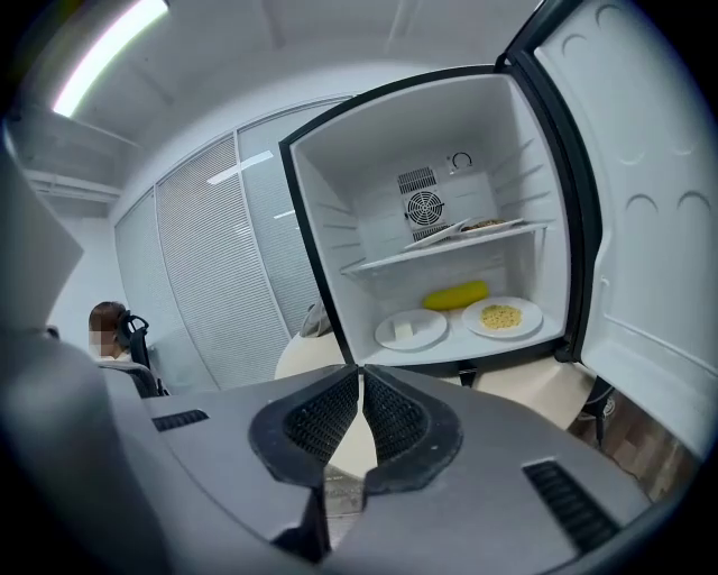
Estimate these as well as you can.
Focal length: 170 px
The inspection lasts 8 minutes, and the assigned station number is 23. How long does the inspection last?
The inspection lasts 8 minutes.
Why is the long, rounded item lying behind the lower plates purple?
The long, rounded item is yellow, not purple.
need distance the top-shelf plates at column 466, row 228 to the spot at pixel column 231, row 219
about 158.0 cm
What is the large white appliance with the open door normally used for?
Keeping food cold.
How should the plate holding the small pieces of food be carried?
Level and with a steady grip.
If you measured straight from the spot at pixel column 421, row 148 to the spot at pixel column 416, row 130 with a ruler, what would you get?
about 7.5 cm
